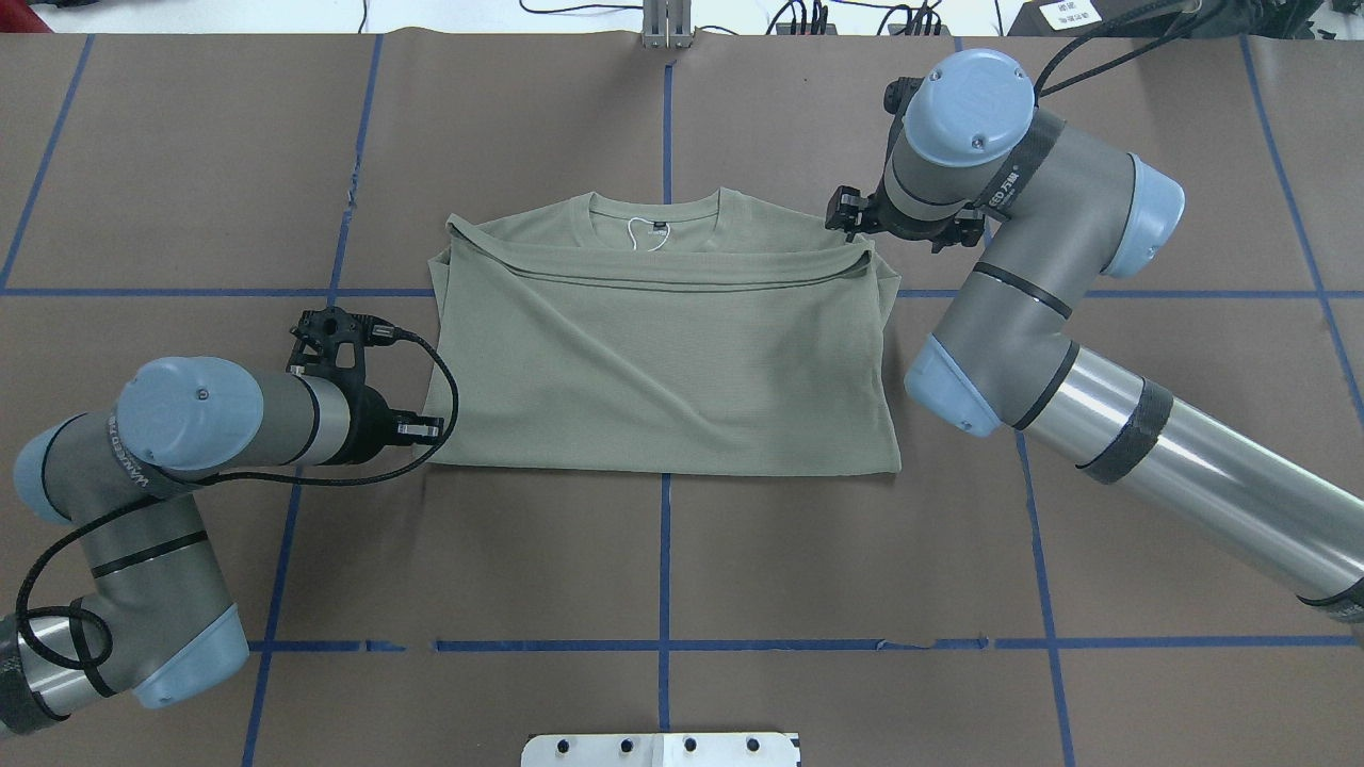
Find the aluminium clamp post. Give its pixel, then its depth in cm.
(666, 22), 99.0 cm
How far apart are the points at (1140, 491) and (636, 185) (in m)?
0.66
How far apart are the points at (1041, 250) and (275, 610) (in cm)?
78.1
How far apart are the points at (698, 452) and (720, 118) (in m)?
0.46
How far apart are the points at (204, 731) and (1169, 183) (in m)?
0.95
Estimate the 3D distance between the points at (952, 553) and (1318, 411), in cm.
47.2
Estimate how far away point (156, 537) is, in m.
0.53
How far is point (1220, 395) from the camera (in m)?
0.86
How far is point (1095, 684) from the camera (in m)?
0.75
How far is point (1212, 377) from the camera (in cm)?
86.4
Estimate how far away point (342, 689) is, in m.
0.74
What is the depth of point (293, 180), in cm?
94.5
